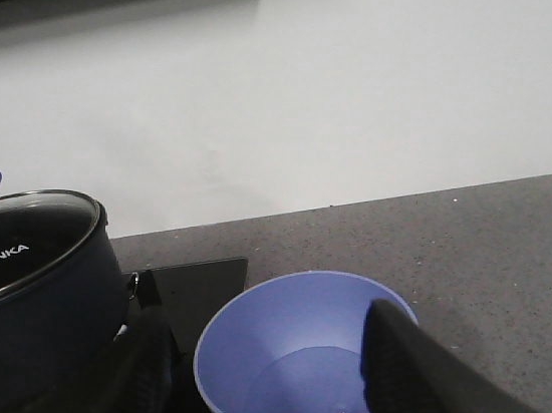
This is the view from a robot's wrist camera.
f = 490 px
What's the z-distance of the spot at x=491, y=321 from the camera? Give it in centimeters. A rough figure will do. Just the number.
41
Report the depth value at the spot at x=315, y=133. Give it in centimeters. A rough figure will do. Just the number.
60
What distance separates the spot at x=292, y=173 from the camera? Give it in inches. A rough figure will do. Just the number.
25
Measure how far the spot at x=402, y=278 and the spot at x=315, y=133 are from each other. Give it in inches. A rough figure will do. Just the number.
8
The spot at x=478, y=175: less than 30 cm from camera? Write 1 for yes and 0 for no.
0
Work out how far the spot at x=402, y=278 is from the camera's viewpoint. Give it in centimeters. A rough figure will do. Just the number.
48
